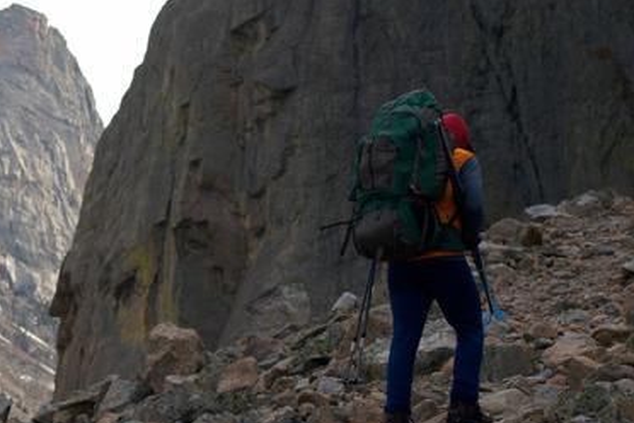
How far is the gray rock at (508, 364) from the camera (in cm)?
936.7
